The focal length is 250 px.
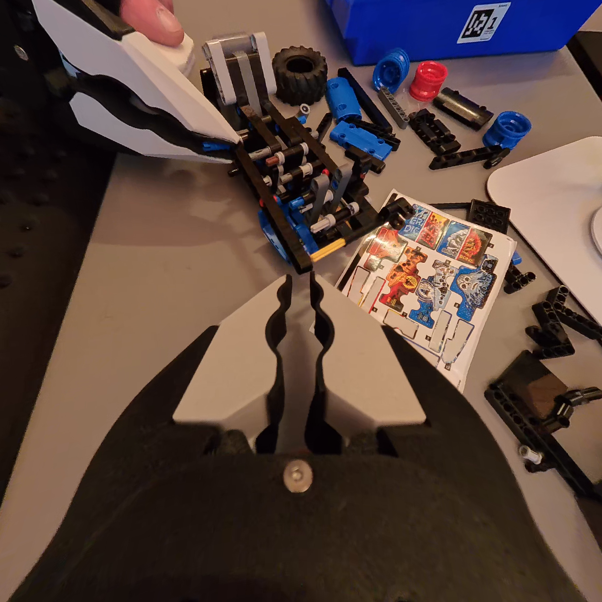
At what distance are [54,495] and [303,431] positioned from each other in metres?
0.14

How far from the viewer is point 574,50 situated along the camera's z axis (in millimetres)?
320

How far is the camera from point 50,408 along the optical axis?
0.509 feet

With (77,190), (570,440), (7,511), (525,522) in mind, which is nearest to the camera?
(525,522)

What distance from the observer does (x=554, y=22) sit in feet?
0.92

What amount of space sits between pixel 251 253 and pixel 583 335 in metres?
0.25

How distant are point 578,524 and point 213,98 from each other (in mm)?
355

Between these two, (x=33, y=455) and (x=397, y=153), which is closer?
(x=33, y=455)

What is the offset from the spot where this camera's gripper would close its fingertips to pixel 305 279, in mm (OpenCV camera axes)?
(3, -2, 40)

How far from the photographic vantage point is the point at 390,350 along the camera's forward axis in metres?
0.08

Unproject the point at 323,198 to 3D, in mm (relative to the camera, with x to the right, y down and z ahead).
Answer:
(13, -60, 148)

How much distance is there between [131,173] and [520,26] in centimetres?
43.5

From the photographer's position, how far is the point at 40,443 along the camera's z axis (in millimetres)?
148

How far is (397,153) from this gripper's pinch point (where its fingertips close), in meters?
0.18

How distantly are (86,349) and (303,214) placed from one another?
0.555 ft

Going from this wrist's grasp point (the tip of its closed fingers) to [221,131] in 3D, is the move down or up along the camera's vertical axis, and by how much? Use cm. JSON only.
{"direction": "up", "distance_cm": 8.8}

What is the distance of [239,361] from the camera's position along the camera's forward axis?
0.260 ft

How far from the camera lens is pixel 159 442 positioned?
58mm

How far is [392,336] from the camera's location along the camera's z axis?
0.295 ft

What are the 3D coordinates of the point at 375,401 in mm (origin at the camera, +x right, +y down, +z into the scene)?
(20, 27, 68)

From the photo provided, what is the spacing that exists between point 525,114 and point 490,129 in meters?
0.07

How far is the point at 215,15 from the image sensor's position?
31.0 centimetres

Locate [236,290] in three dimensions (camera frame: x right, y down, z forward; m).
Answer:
(-0.048, -0.008, 0.188)

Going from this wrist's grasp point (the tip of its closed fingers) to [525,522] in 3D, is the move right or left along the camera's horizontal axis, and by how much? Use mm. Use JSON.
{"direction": "right", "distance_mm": 41}

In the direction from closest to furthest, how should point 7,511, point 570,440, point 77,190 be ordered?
point 7,511 → point 570,440 → point 77,190

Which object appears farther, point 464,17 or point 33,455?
point 464,17

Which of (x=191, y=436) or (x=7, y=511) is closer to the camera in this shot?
(x=191, y=436)
